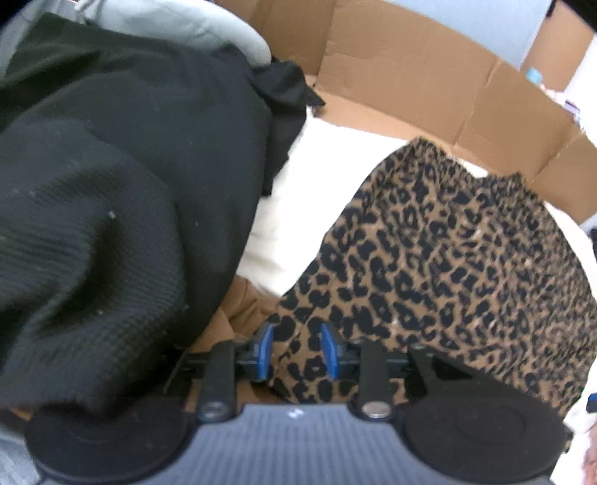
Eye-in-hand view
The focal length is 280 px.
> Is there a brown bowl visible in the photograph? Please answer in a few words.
No, there is not.
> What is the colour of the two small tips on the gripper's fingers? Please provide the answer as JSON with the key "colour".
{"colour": "blue"}
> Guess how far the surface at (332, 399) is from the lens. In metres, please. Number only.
0.184
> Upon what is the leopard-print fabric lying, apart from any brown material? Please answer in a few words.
On white fabric.
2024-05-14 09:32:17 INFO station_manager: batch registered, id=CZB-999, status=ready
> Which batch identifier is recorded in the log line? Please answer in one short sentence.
The recorded batch identifier is CZB-999.
